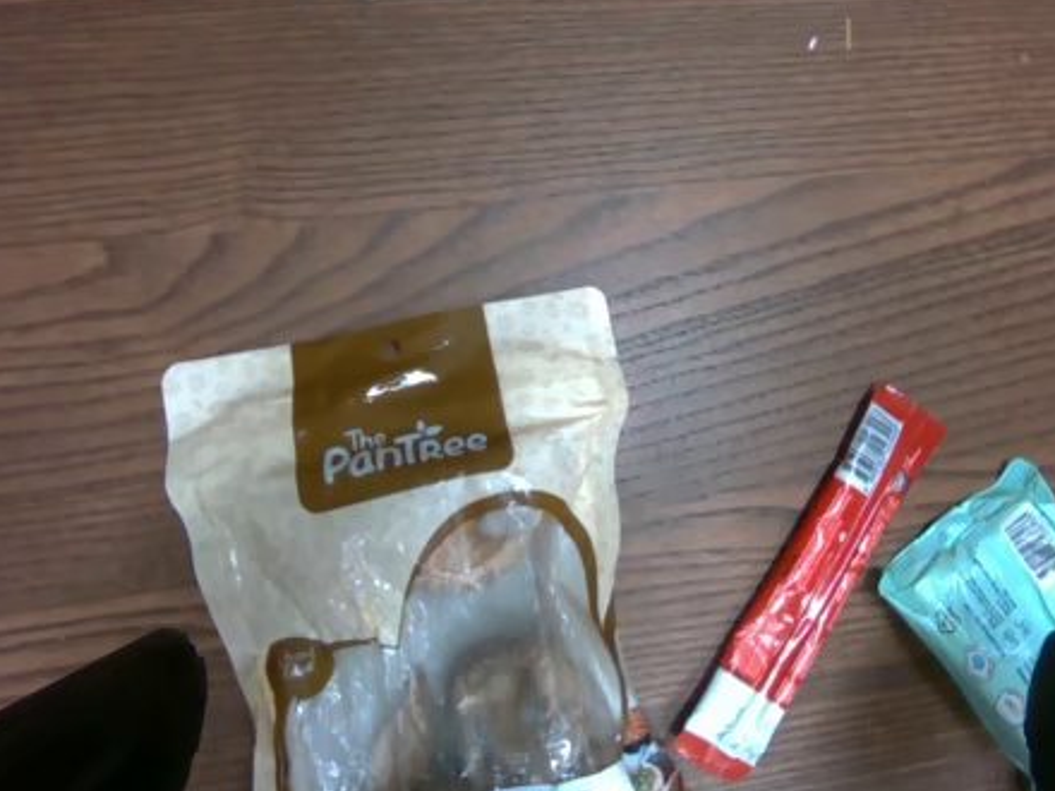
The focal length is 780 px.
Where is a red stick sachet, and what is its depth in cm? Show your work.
Pixel: (785, 624)
Edges: (705, 769), (913, 402)
Span in the image = √((913 - 705)² + (769 - 402)²) = 422 px
Real span ≈ 15.8 cm
Depth = focal length × real span / span in the image = 780 × 15.8 / 422 = 29.2 cm
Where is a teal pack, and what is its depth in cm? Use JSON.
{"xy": [989, 586], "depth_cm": 28.9}
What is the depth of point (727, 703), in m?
0.28
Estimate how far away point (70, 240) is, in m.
0.27
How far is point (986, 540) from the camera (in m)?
0.29
